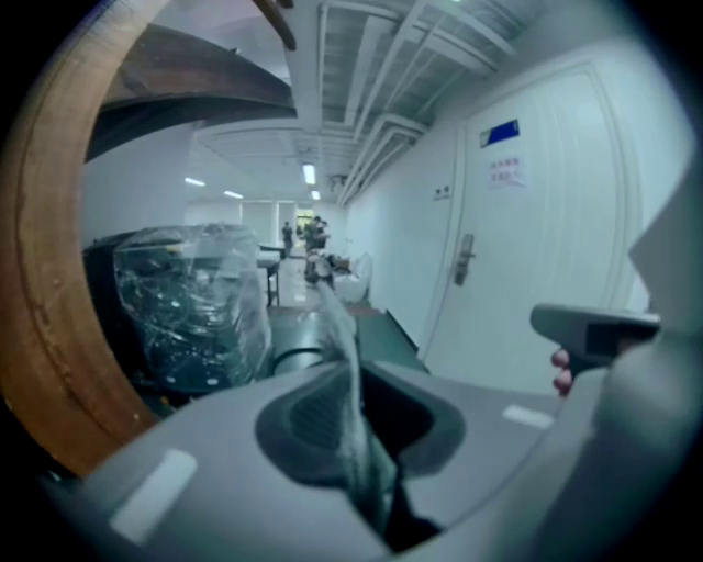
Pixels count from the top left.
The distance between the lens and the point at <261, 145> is 2.13 m.
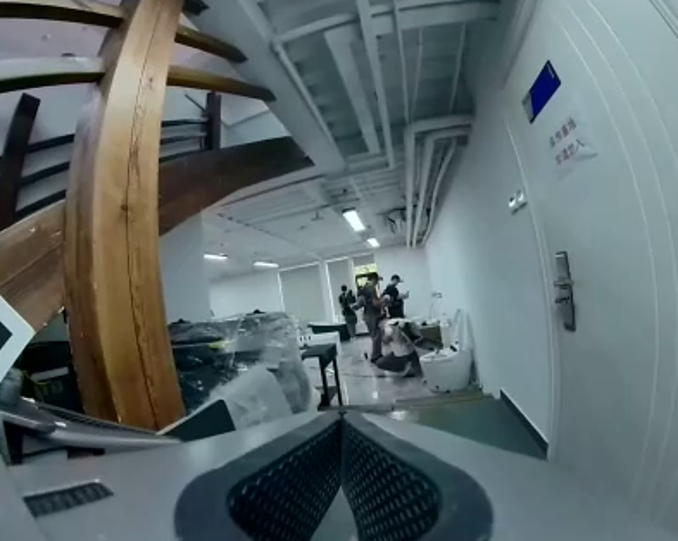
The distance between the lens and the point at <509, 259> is 1.51 m.
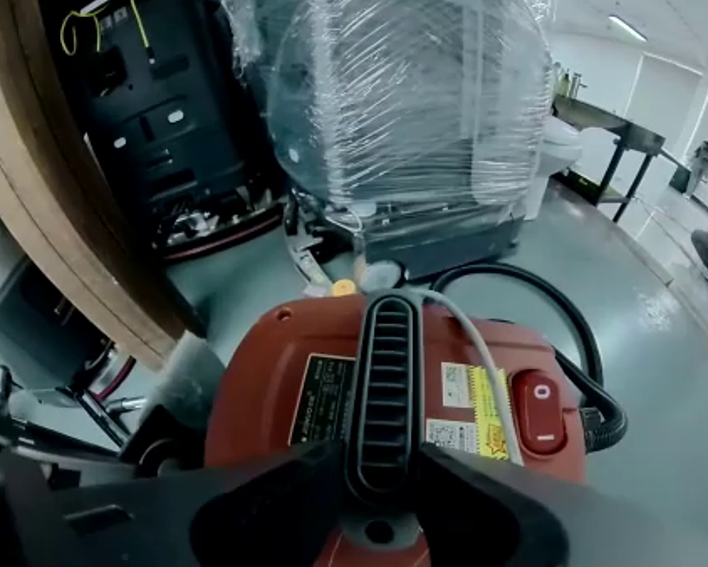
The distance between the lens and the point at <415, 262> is 0.69 m.
